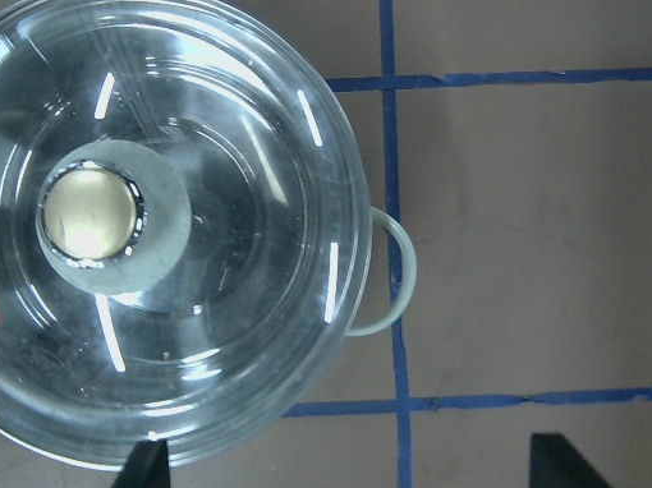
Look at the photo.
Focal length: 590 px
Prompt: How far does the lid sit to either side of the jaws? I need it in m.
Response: 0.080 m left

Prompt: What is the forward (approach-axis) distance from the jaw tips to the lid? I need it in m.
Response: Approx. 0.088 m

